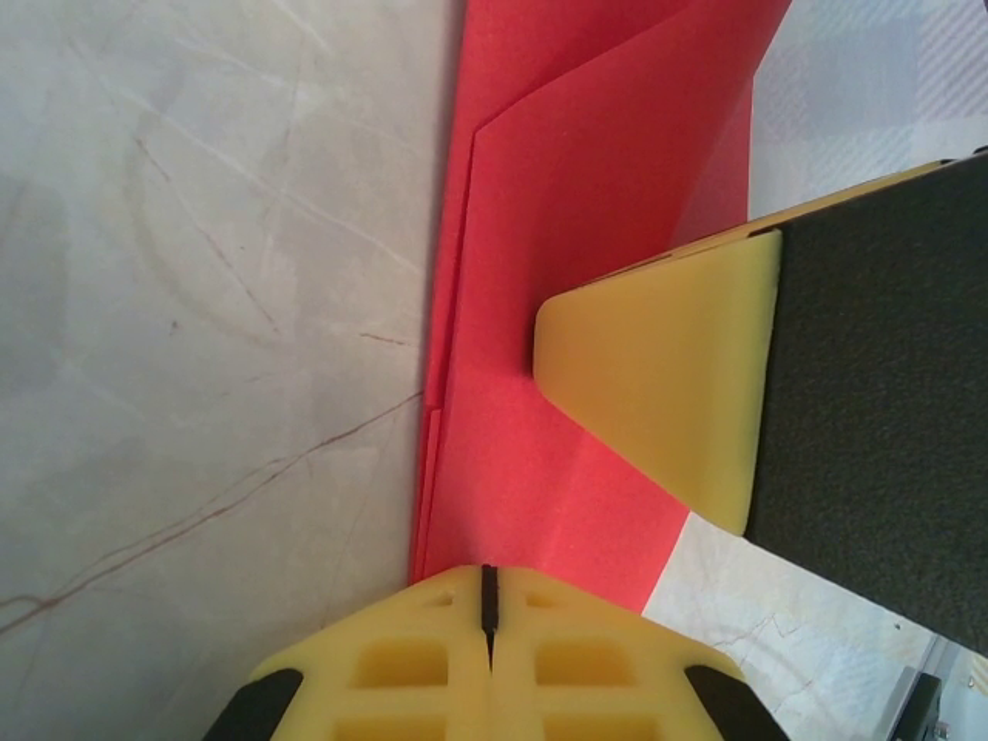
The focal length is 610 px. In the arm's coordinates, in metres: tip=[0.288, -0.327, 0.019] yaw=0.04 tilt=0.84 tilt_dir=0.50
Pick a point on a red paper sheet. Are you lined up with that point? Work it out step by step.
Red paper sheet: pixel (602, 116)
Spot straight below the gripper: (472, 593)
Error right in the picture ≈ 0.023 m
Error up in the picture ≈ 0.075 m
Picture right, in the arm's axes = (cos(yaw), sin(yaw)) = (cos(0.04), sin(0.04)) = (0.999, 0.040)
Picture up, in the arm's axes = (-sin(yaw), cos(yaw)) = (-0.040, 0.999)
Move = error right × picture right + error up × picture up = 0.023 × (0.999, 0.040) + 0.075 × (-0.040, 0.999) = (0.020, 0.076) m
Target = tip + move = (0.288, -0.327) + (0.020, 0.076) = (0.308, -0.251) m
Distance to move = √(0.020² + 0.076²) = 0.079 m
Lined up (within 0.02 m)? 0.079 ≥ 0.02, so no
